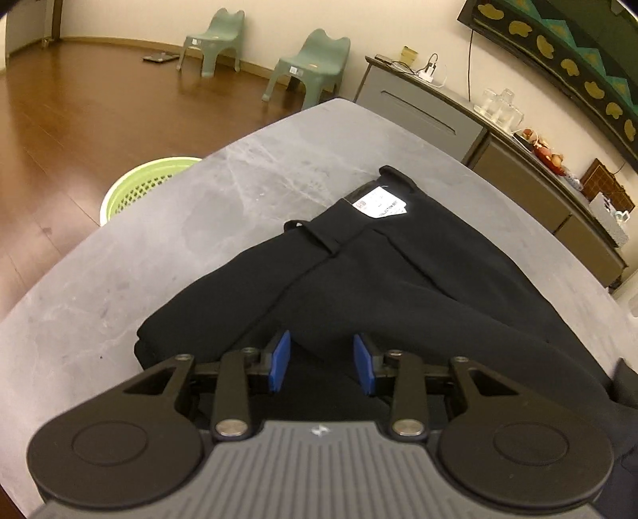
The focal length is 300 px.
1. How far away does the point at column 237, row 103 sit from the point where this was shot?
It's about 1396 mm away.
2. which one closer to camera, the point at column 351, row 157 or the point at column 527, row 356?
Pretty sure it's the point at column 527, row 356.
3. Which has the larger distance to the camera, the point at column 212, row 77 or the point at column 318, row 40?
The point at column 212, row 77, I'd say.
